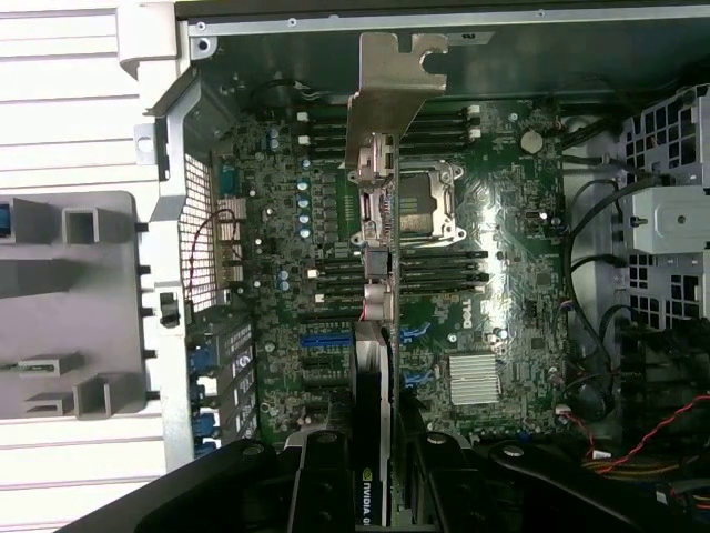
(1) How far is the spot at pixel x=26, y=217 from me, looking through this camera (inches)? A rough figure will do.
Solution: 15 inches
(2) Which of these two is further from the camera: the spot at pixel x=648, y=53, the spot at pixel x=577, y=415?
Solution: the spot at pixel x=577, y=415
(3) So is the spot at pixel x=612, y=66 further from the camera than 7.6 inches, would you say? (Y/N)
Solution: Y
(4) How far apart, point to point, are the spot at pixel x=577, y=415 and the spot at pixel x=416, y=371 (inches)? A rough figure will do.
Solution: 6 inches
